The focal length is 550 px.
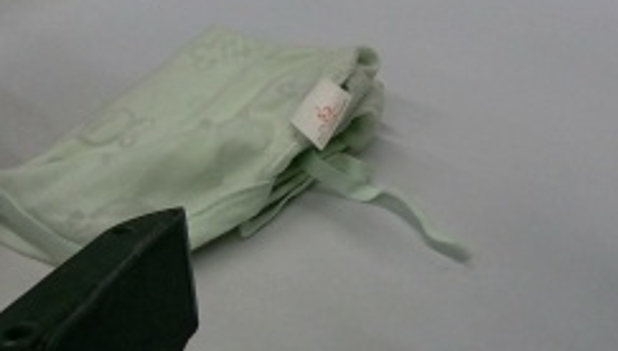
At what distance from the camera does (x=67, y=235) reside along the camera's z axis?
0.209 m

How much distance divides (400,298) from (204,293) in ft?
0.212

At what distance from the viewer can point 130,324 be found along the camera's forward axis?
7.5cm

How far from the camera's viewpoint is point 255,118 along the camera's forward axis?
8.90 inches

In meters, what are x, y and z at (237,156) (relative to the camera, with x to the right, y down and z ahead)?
(-0.026, -0.007, 0.217)

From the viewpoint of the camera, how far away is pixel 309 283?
18.5 cm

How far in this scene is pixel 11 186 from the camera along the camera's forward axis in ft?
0.728

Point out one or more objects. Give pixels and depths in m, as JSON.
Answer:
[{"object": "cloth", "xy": [189, 141], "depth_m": 0.220}]

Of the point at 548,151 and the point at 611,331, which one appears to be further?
the point at 548,151

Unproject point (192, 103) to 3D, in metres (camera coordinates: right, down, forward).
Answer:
(-0.048, -0.031, 0.246)

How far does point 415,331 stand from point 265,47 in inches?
6.06

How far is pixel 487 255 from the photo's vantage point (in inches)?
7.15

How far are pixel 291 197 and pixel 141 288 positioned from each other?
5.43 inches

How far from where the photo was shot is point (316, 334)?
17.1 cm

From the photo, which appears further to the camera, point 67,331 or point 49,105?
point 49,105

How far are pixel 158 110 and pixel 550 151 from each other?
6.46 inches

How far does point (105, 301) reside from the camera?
0.231ft
